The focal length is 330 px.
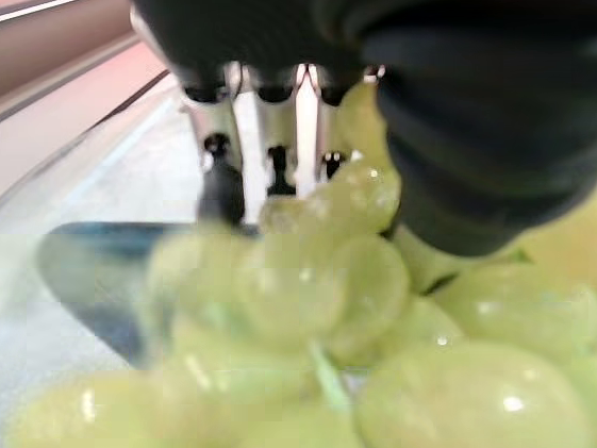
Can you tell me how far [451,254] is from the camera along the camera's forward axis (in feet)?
0.222

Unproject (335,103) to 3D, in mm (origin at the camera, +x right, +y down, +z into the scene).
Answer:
(11, -37, 103)

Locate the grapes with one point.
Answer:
(363, 281)

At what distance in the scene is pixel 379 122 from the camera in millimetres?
93

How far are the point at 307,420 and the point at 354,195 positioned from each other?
0.048m

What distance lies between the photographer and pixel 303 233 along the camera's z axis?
7.3 centimetres

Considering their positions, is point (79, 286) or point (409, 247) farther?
point (79, 286)

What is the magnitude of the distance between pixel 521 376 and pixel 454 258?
24 millimetres

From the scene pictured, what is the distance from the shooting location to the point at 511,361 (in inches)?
2.32

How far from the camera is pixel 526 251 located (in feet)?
0.256

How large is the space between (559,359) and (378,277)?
0.044 meters

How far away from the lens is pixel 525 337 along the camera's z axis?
2.80 inches

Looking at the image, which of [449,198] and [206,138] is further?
[206,138]

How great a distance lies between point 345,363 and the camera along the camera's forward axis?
65 millimetres

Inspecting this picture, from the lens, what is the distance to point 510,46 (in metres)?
0.050

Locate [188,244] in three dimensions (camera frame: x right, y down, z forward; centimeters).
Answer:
(-3.0, 0.6, 9.1)

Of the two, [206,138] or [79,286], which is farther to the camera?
[79,286]

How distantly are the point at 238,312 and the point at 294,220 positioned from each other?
0.023m
